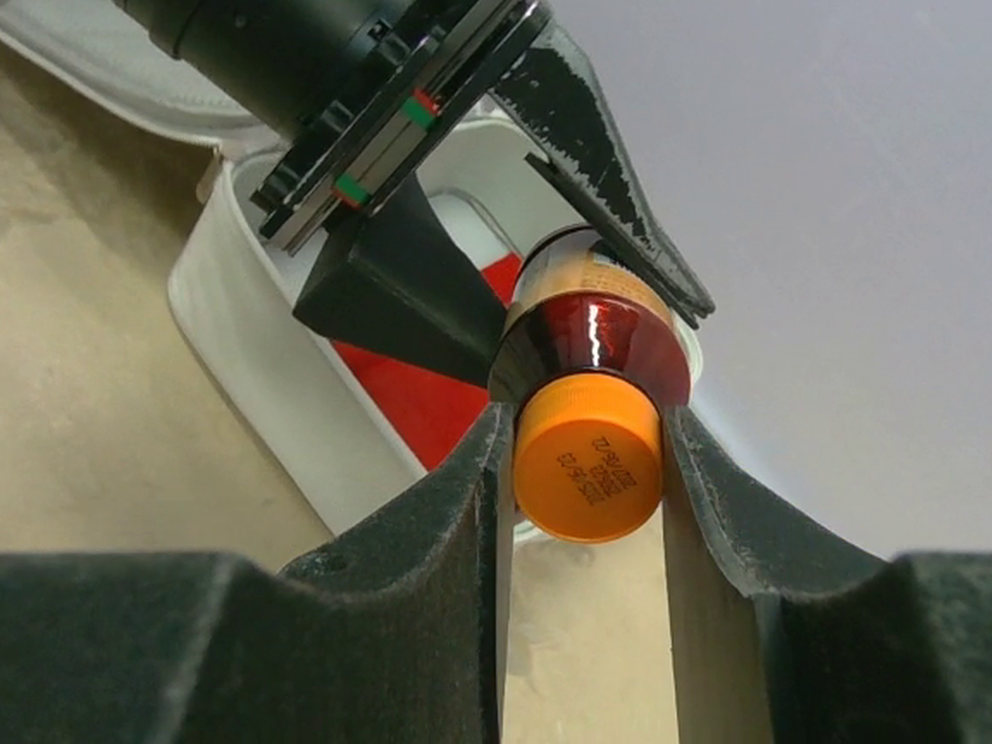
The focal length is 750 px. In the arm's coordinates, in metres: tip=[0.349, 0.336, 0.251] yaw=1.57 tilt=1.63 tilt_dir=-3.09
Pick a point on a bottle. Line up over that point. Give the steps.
Bottle: at (591, 365)
Spot straight below the gripper: (589, 419)
Gap right in the picture ≈ -0.006 m
Gap up in the picture ≈ 0.006 m
Picture right, in the arm's axes = (cos(yaw), sin(yaw)) = (cos(1.57), sin(1.57)) = (0.001, 1.000)
Picture up, in the arm's axes = (-sin(yaw), cos(yaw)) = (-1.000, 0.001)
Move = gap right × picture right + gap up × picture up = -0.006 × (0.001, 1.000) + 0.006 × (-1.000, 0.001) = (-0.006, -0.006) m
Target = tip + move = (0.349, 0.336) + (-0.006, -0.006) = (0.343, 0.330) m
Distance to move = √((-0.006)² + (-0.006)²) = 0.008 m
Lined up before moving (within 0.02 m)? 0.008 < 0.02, so yes
